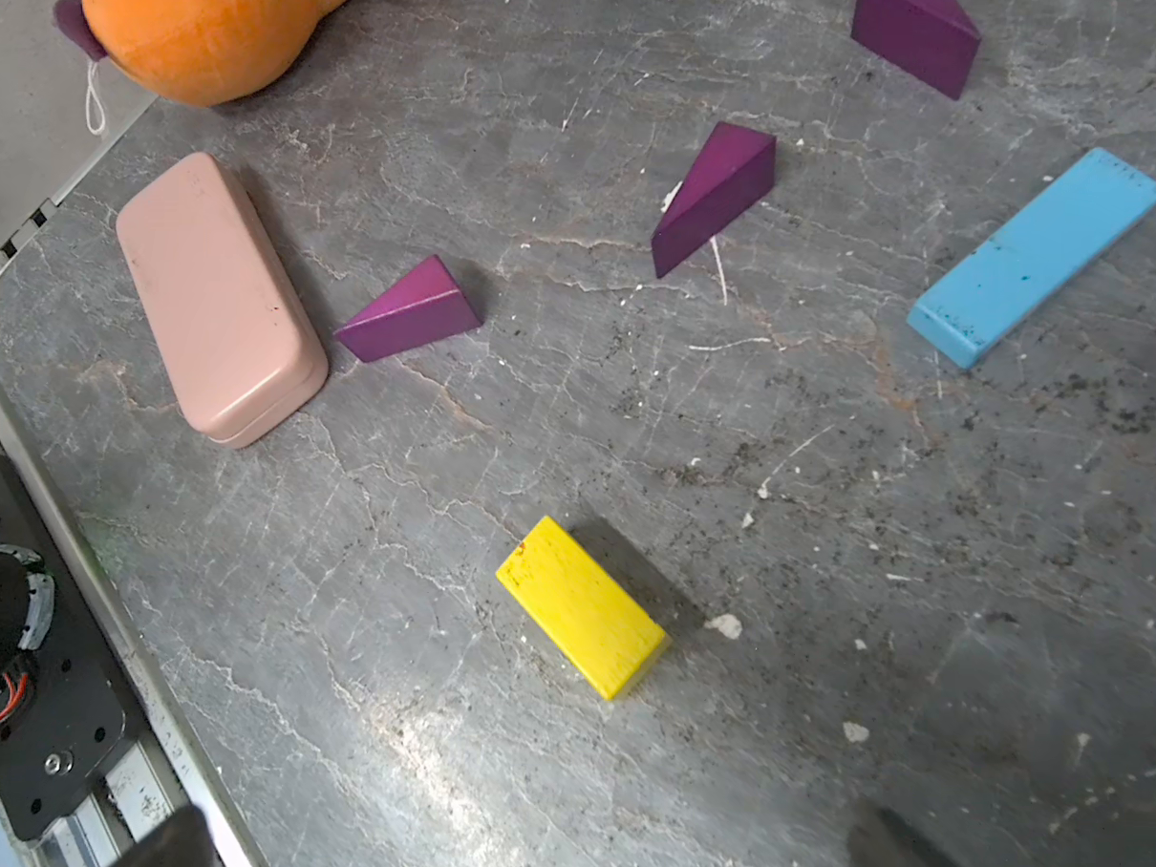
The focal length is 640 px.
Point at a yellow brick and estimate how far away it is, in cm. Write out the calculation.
Pixel: (560, 584)
Edges: (518, 546), (642, 672)
Size in pixels = √((642 - 518)² + (672 - 546)²) = 177 px
Real size ≈ 6.0 cm
Distance from the camera = focal length × real size / size in pixels = 640 × 6.0 / 177 = 21.7 cm
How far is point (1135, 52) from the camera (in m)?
0.262
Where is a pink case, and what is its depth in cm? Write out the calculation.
Pixel: (228, 322)
Edges: (152, 333), (282, 267)
Size in pixels = √((282 - 152)² + (333 - 267)²) = 146 px
Real size ≈ 7.3 cm
Distance from the camera = focal length × real size / size in pixels = 640 × 7.3 / 146 = 32.0 cm
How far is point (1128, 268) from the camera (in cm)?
23.8
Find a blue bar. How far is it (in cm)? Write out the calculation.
Pixel: (1102, 195)
Edges: (1008, 222), (1062, 285)
Size in pixels = √((1062 - 1008)² + (285 - 222)²) = 83 px
Real size ≈ 2.9 cm
Distance from the camera = focal length × real size / size in pixels = 640 × 2.9 / 83 = 22.4 cm
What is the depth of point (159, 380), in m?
0.356
